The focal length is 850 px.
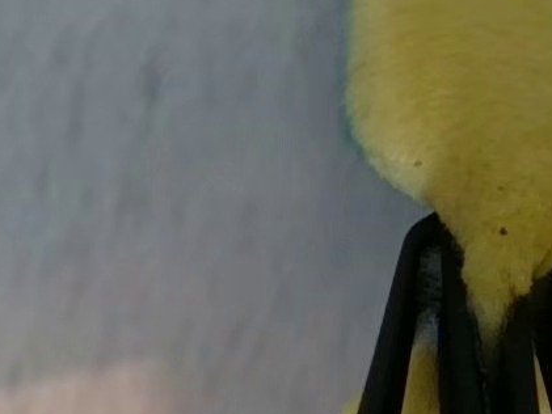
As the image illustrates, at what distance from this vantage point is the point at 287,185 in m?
0.139

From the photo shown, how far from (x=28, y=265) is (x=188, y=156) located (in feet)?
0.095

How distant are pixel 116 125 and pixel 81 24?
1.5 cm

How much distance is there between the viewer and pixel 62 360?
132mm

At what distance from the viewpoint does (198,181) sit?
0.450 ft

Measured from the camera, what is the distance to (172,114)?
136 mm

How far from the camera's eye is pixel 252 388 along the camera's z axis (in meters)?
0.140

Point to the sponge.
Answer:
[538,66]

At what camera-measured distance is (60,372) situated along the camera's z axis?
132mm

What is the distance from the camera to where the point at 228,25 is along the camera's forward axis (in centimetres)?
13.5

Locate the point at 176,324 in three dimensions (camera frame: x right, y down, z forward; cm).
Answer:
(-1.6, 1.9, 13.7)

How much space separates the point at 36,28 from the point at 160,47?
1.8 cm

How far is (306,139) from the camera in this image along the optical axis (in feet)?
0.456

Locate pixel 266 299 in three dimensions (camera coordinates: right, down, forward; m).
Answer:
(-0.001, 0.015, 0.140)

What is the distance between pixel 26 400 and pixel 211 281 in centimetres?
3.3
